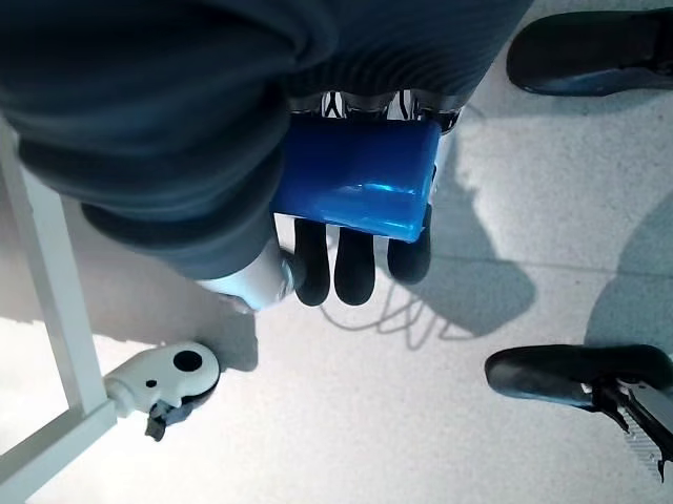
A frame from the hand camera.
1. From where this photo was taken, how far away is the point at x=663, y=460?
About 28.1 cm
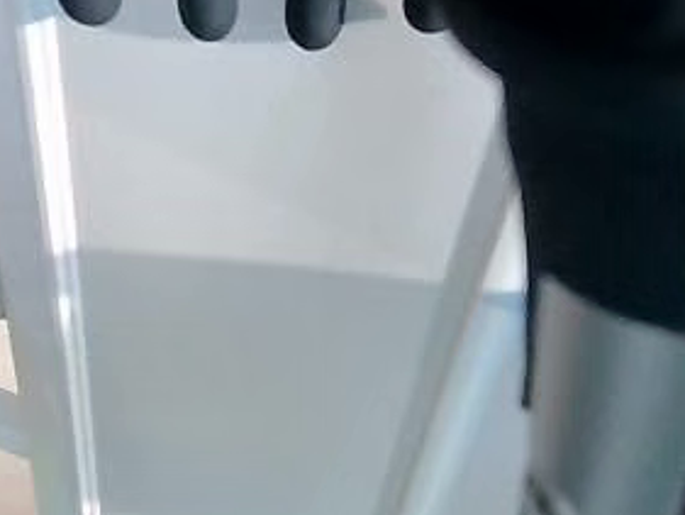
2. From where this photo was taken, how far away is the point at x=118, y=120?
About 19.6 cm
